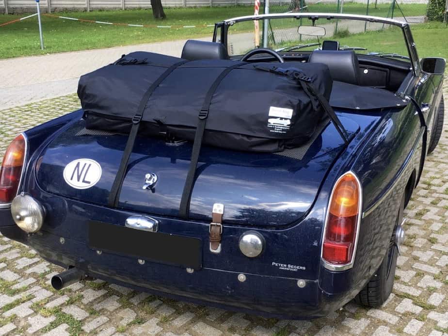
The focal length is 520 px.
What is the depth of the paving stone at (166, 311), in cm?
300.8
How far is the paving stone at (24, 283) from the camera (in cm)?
333.0
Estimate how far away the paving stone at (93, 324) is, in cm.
287.9
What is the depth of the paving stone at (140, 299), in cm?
312.7
